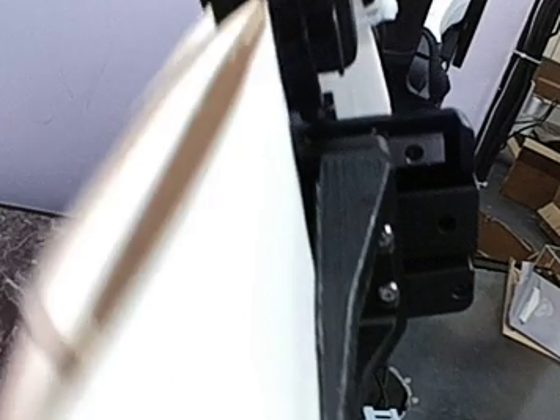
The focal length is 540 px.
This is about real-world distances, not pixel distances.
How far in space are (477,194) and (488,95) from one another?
62.3cm

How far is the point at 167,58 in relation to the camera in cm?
66.3

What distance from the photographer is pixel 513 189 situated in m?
3.469

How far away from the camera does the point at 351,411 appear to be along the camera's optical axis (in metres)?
0.119

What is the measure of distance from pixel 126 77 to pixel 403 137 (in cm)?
57.5

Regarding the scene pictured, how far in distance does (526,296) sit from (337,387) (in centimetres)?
78.8

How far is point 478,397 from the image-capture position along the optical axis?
0.585 m

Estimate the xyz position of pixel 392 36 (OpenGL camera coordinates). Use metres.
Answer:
(0.046, 0.073, -0.217)

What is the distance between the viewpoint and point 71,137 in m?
0.699

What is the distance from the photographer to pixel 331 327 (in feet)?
0.398

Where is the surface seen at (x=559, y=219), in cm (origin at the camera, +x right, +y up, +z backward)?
(183.3, -4.8, -323.1)

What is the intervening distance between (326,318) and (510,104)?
0.690 meters

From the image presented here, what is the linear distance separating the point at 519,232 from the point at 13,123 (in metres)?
3.092

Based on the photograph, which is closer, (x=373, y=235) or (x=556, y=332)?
(x=373, y=235)

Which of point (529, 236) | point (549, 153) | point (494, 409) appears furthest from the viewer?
point (549, 153)

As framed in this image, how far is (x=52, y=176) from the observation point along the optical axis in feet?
2.376

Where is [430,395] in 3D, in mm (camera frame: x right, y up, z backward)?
(168, -210, -570)

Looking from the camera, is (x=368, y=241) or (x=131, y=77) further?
(x=131, y=77)

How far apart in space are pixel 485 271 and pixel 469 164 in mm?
765

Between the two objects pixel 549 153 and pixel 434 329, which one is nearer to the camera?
pixel 434 329

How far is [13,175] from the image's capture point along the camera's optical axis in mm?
716

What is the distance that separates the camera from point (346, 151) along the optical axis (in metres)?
0.152

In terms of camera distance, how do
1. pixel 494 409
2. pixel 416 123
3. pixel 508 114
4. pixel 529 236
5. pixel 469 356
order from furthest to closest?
pixel 529 236 → pixel 508 114 → pixel 469 356 → pixel 494 409 → pixel 416 123
